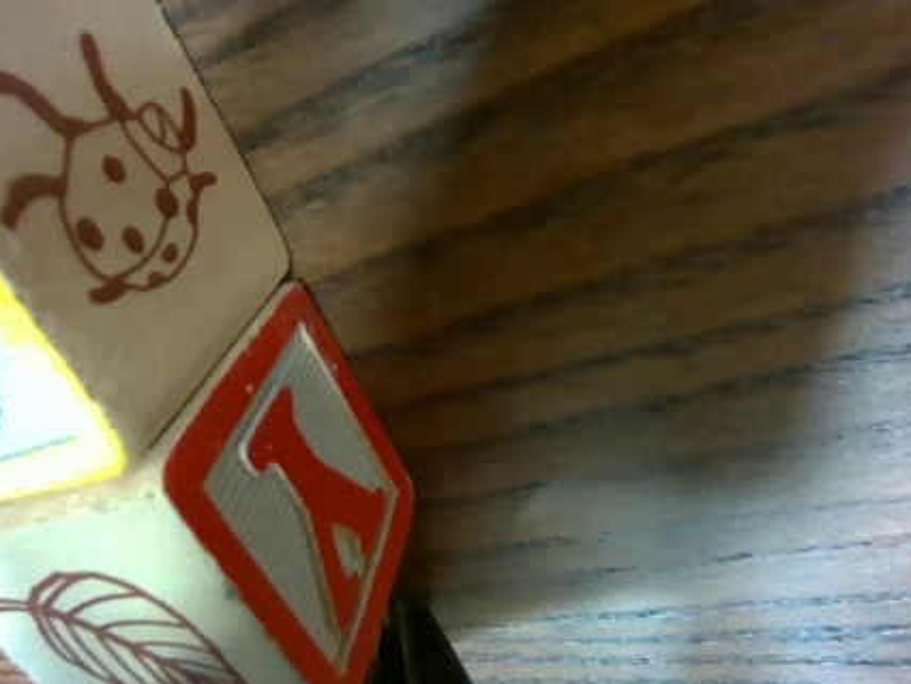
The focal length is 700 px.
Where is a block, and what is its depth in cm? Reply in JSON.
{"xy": [174, 588], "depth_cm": 5.2}
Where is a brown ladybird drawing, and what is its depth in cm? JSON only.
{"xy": [131, 239], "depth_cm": 5.0}
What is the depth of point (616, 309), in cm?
6.5
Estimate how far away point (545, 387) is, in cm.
7.2
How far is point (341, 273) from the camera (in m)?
0.07
